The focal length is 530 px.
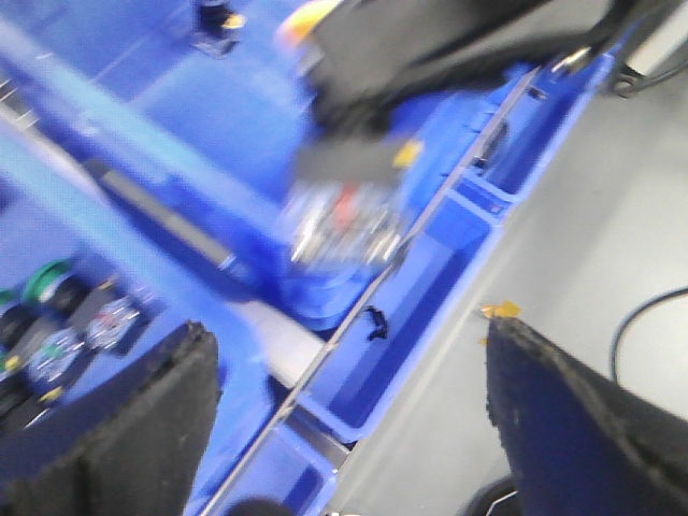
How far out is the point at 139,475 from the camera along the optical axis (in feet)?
0.27

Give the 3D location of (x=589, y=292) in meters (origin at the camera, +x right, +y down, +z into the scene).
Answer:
(0.564, 0.136, 1.222)

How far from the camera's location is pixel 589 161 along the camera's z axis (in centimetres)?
137.9

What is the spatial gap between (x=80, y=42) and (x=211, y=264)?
0.696ft

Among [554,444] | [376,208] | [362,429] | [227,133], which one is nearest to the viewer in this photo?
[554,444]

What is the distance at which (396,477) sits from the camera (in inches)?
41.00

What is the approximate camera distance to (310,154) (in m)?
0.17

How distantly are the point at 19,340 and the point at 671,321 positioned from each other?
1.27 meters

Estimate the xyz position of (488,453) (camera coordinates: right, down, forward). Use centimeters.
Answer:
(28.7, 43.7, 105.9)

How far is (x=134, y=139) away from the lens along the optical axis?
273mm

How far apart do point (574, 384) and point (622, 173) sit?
1458mm

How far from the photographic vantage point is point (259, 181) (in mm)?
455

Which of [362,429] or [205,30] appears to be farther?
[362,429]

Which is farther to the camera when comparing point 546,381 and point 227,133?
point 227,133

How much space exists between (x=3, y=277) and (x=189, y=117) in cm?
19.4

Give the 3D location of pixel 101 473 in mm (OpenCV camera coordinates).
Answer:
(-32, 32, 71)

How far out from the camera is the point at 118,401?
0.08 metres

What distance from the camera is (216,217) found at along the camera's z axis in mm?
308

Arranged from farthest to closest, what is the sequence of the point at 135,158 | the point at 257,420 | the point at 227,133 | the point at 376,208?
1. the point at 227,133
2. the point at 257,420
3. the point at 135,158
4. the point at 376,208

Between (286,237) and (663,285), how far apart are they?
124.0cm

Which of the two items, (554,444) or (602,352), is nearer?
(554,444)

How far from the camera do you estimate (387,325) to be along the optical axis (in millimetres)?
957

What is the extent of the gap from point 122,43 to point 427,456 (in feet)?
3.02
